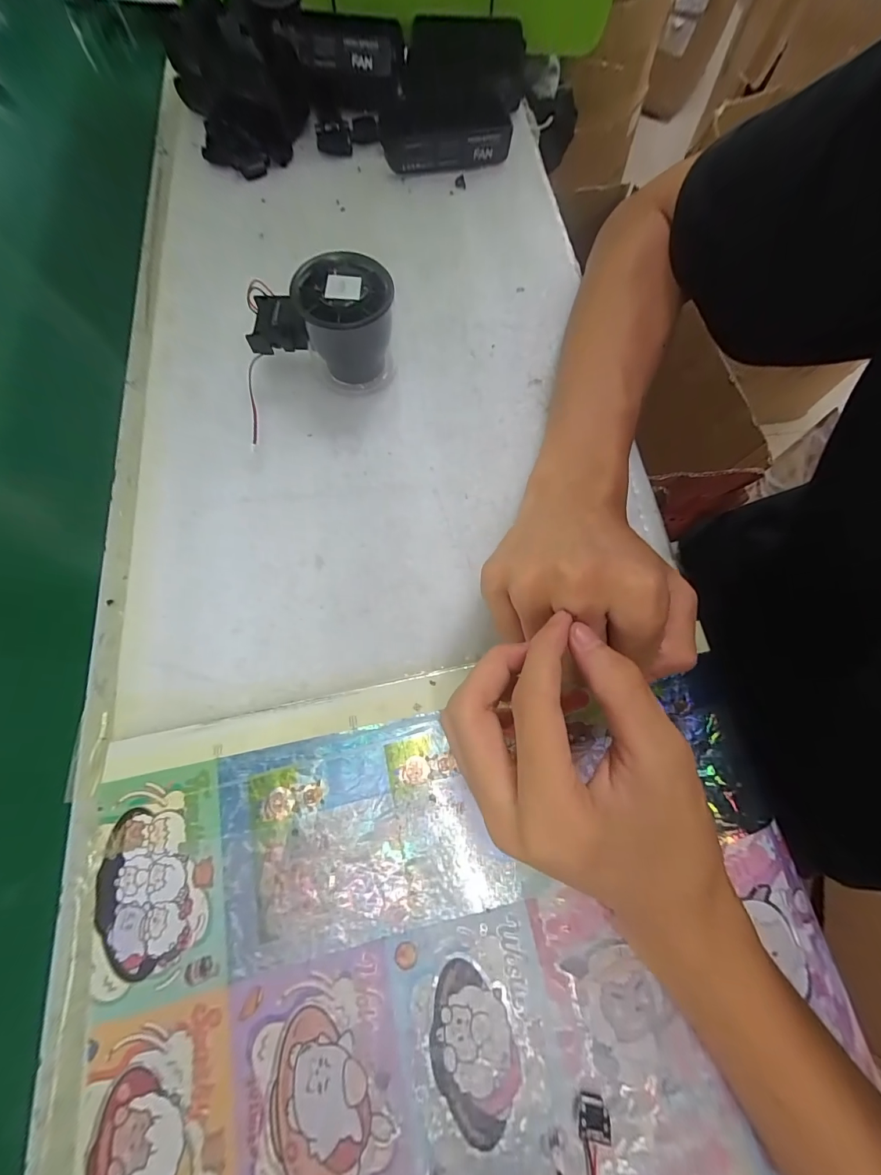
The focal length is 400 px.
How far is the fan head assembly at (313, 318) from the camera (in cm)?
25.2
